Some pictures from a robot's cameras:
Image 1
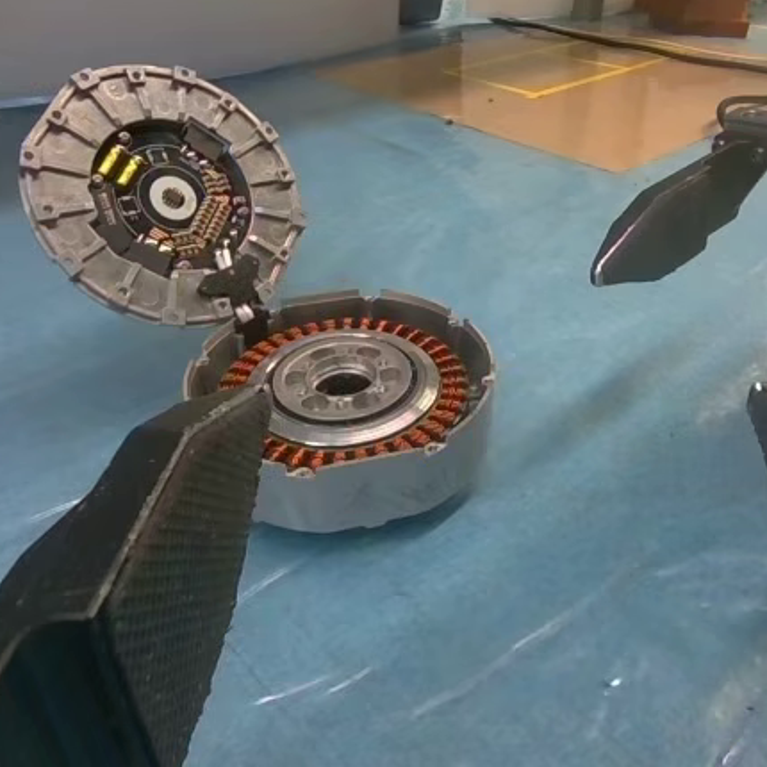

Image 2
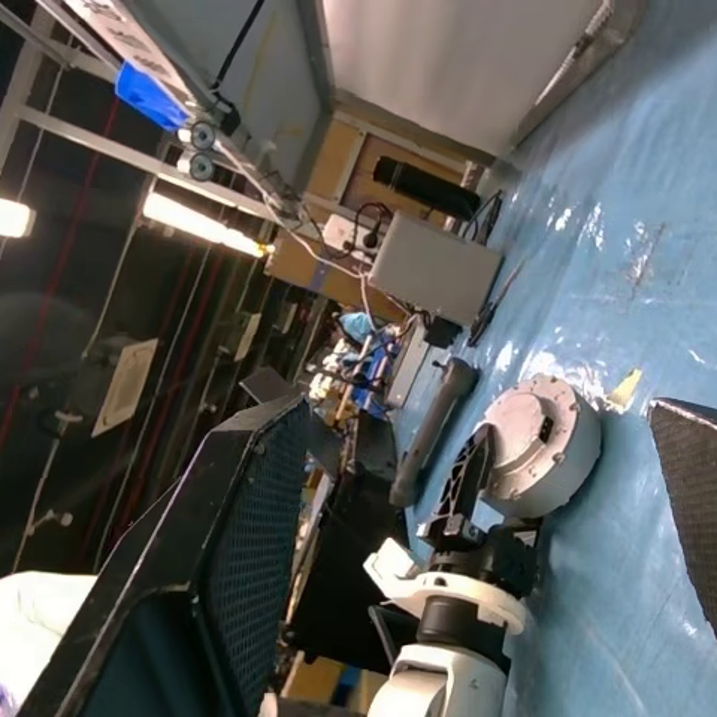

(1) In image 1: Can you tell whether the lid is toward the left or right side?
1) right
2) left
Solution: 2
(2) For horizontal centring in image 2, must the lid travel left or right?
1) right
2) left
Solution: 2
